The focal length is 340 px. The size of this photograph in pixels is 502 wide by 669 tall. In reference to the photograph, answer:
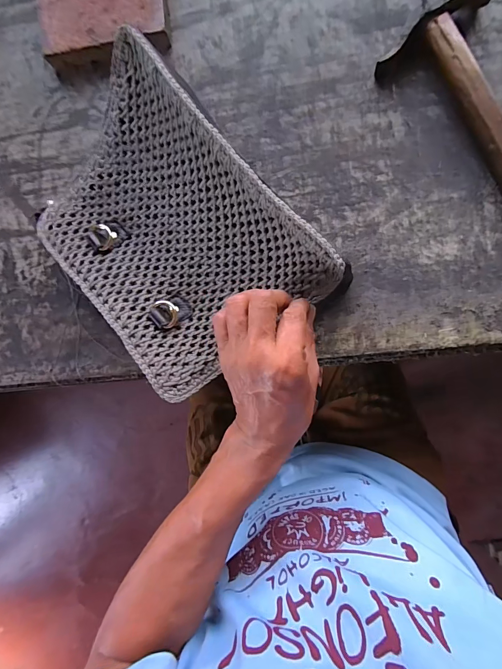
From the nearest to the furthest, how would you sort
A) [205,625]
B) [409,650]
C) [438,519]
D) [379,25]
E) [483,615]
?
[409,650] → [483,615] → [205,625] → [379,25] → [438,519]

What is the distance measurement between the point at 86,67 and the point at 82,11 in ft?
0.15

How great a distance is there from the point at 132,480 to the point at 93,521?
215 mm

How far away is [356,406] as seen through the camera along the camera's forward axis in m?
0.52

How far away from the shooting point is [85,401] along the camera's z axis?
1.36 meters

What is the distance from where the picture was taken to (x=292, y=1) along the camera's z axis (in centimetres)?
37.3

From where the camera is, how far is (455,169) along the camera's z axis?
1.132 ft

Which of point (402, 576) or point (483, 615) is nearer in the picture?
point (483, 615)

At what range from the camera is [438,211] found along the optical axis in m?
0.34

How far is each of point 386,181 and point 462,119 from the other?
0.09 meters

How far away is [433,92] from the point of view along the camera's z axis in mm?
350

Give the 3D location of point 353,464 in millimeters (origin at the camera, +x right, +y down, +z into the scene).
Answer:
(135, 172, 442)

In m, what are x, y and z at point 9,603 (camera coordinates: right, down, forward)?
(-1.004, 1.122, 1.416)

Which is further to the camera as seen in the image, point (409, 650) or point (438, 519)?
point (438, 519)

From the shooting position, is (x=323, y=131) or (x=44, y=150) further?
(x=44, y=150)

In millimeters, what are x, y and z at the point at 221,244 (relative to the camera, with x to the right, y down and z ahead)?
(-26, -82, 320)

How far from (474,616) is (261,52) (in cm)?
54.4

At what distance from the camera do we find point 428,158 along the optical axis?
348mm

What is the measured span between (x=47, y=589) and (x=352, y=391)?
5.322 ft

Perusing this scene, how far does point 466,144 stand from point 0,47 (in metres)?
0.53

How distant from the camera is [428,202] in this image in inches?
13.66

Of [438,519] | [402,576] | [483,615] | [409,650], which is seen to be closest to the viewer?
[409,650]

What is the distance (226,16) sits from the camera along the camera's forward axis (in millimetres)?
383
